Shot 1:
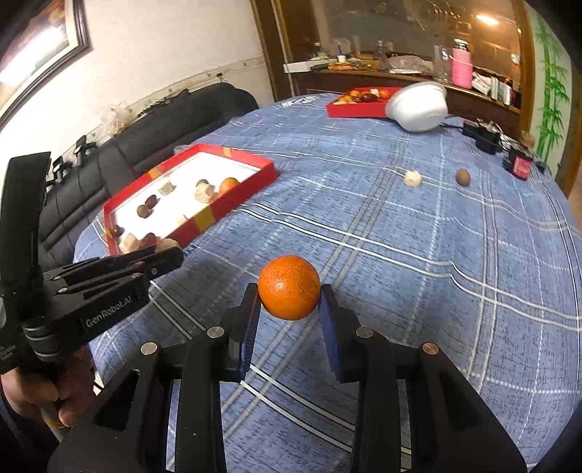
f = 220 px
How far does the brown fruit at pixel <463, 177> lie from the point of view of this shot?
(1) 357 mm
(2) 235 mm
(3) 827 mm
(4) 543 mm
2
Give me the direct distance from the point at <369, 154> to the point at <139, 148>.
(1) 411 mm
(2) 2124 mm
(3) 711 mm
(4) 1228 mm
4
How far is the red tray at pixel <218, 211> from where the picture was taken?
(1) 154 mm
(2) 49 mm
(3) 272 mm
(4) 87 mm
3
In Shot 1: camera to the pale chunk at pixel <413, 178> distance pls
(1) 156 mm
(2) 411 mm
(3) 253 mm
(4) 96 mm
3
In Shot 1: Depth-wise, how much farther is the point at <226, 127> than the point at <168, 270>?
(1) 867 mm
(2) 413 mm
2
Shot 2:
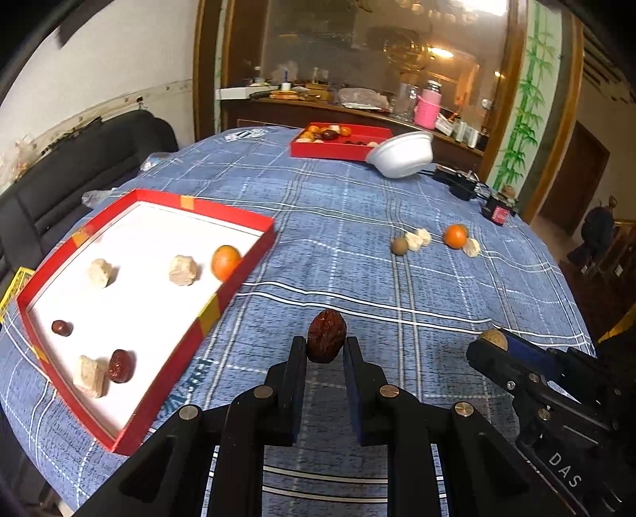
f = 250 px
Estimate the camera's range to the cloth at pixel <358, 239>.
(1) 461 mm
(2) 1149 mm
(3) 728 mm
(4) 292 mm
4
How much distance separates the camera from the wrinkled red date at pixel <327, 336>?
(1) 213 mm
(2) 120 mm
2
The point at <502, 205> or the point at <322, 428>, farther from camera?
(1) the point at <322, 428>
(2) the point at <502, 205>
2
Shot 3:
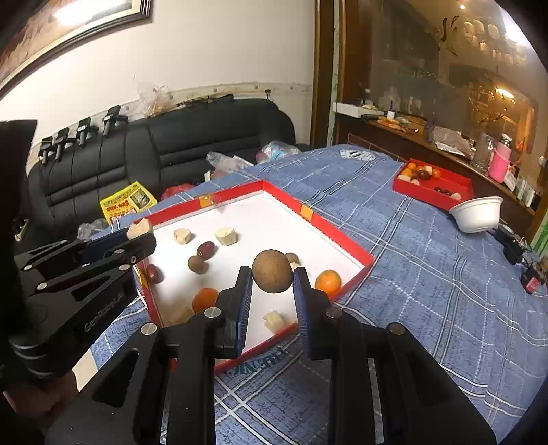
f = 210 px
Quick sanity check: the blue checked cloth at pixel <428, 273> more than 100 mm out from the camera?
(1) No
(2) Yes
2
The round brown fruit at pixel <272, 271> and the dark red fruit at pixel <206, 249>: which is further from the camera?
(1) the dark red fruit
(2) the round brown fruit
1
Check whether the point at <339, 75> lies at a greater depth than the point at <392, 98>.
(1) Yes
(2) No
1
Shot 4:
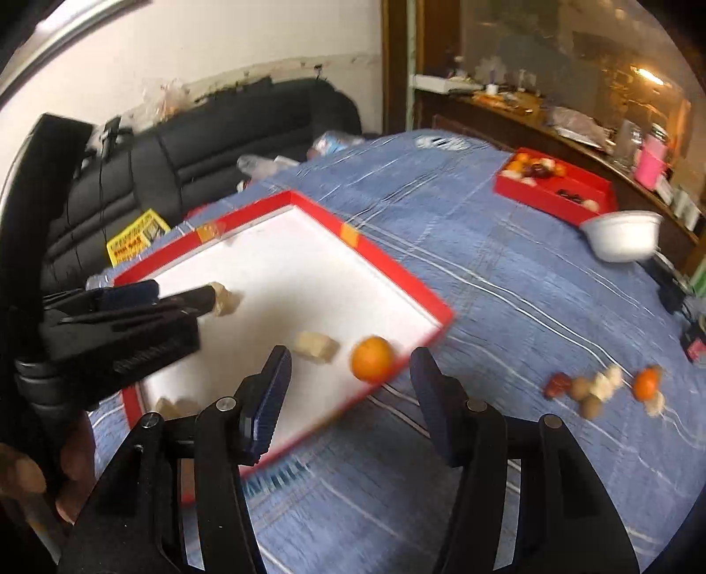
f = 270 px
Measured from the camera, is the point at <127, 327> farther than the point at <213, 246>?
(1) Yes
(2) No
2
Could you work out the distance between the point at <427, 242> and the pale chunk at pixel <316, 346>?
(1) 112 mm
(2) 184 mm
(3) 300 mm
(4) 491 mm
2
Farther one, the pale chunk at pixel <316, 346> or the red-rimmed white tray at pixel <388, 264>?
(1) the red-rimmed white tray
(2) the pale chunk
1
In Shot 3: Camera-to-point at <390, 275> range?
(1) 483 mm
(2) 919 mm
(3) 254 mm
3
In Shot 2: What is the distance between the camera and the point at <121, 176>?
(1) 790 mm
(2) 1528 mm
1
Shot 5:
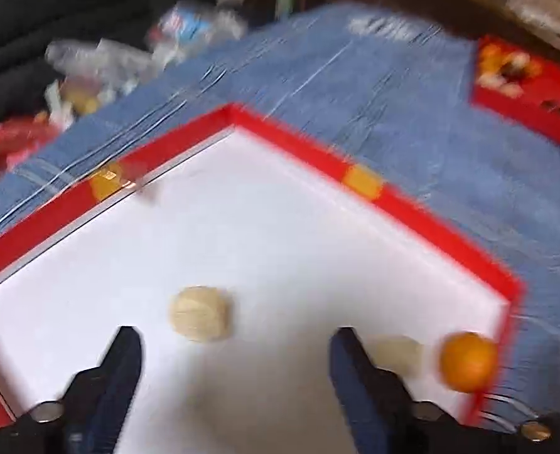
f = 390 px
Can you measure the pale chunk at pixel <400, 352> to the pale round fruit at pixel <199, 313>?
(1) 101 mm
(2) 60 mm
1
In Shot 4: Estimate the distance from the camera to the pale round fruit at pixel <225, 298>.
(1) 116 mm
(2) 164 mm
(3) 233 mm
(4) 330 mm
3
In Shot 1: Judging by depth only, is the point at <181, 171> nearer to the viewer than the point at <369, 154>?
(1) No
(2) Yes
1
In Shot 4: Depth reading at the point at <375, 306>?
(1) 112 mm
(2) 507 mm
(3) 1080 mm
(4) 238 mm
4
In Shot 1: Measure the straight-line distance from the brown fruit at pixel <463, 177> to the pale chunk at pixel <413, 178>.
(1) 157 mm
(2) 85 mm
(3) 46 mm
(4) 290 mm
2
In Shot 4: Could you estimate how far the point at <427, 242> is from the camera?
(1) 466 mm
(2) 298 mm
2
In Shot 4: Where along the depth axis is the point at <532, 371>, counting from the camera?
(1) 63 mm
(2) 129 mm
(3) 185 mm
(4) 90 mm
3
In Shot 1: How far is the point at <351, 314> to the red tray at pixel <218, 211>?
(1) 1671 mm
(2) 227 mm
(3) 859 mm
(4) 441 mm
2
